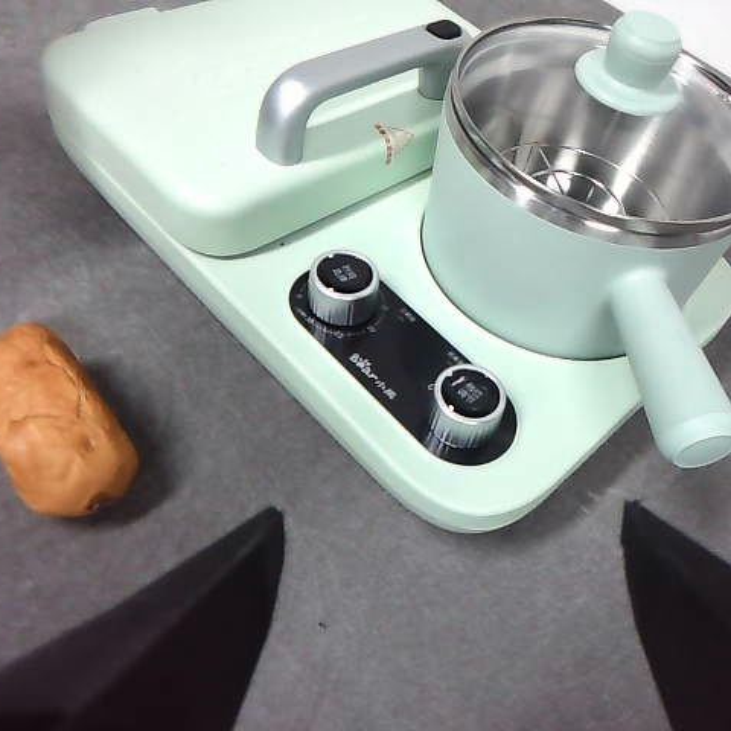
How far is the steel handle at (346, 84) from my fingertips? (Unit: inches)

10.9 in.

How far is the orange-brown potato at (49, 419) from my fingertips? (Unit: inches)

9.2 in.

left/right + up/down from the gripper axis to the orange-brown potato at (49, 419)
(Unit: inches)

Left 6.6 in / down 2.1 in.

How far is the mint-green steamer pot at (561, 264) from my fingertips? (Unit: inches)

7.7 in.

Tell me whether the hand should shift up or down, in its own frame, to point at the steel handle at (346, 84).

Up.

